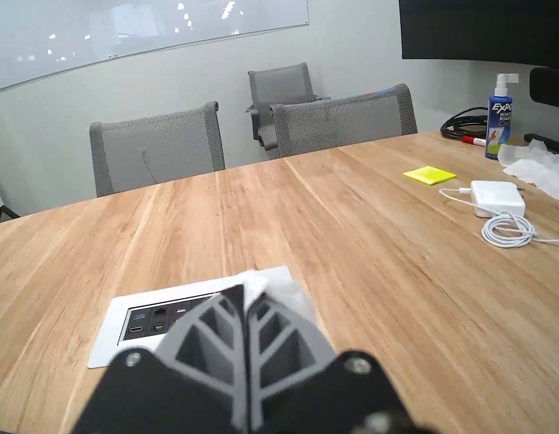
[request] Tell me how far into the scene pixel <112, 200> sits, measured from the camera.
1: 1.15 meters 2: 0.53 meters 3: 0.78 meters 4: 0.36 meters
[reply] 3
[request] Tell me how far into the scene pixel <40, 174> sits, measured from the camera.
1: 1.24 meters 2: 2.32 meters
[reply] 2
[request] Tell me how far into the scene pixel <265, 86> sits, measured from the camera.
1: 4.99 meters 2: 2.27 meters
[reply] 2
